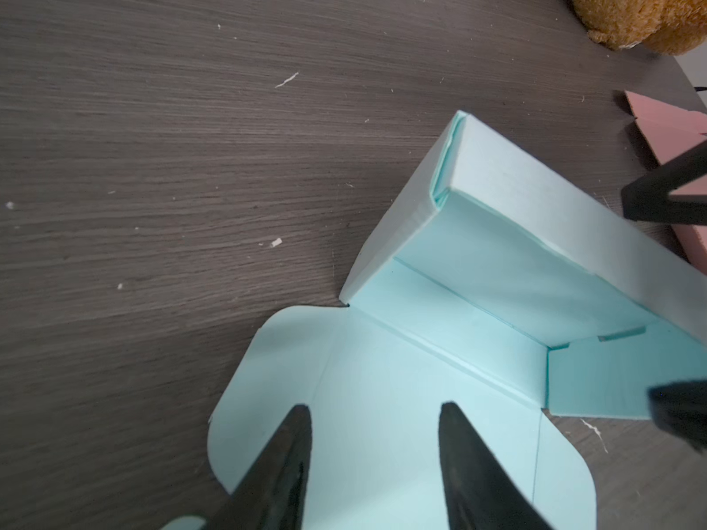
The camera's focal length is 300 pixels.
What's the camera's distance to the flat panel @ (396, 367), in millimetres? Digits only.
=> 169
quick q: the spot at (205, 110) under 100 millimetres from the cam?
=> No.
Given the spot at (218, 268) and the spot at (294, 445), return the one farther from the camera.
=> spot at (218, 268)
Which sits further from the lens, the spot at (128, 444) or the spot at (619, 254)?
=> spot at (128, 444)
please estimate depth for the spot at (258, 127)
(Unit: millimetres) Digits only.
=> 191
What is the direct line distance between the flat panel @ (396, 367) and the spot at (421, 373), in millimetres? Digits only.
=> 16
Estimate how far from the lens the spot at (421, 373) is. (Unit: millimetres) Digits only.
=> 172
